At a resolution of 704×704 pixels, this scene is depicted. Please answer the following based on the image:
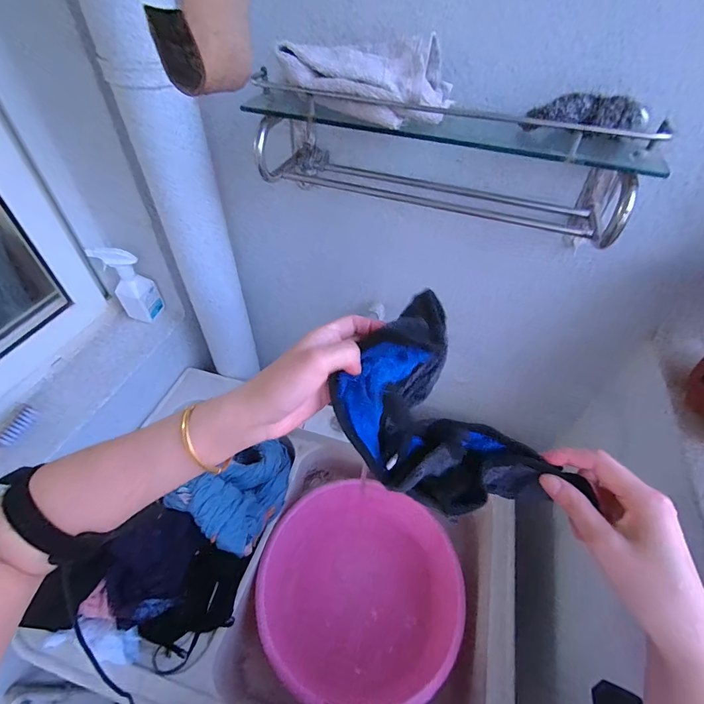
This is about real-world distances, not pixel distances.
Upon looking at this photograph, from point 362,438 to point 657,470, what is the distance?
49.5cm

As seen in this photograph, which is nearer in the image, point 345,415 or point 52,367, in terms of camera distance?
point 345,415

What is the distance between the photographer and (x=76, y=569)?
0.604 m

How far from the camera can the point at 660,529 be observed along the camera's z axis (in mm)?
241

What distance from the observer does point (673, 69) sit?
413 millimetres

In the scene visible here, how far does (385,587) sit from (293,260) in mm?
755

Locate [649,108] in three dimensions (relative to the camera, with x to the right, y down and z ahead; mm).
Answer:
(349, -285, 437)

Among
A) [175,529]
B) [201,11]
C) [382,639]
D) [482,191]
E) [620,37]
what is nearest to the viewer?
[201,11]

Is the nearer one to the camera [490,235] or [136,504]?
[136,504]

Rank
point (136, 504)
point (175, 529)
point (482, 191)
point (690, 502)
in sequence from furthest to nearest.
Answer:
point (175, 529) > point (482, 191) > point (690, 502) > point (136, 504)

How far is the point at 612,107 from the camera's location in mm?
392

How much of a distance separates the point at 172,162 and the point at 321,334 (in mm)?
448

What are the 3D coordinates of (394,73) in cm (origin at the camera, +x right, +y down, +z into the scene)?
(5.0, -32.7, 43.8)

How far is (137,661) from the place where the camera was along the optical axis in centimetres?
60.0

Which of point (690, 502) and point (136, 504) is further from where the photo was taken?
point (690, 502)

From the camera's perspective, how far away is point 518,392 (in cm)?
83.2

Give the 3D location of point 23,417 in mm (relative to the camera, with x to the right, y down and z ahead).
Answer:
(-596, 119, 678)

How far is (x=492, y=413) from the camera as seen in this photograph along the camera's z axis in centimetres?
87.6

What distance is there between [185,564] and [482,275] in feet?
2.472

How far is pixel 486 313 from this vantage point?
723 millimetres

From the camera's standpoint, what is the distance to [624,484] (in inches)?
10.21

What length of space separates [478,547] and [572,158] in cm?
75.7

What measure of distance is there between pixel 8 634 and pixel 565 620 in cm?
79.9
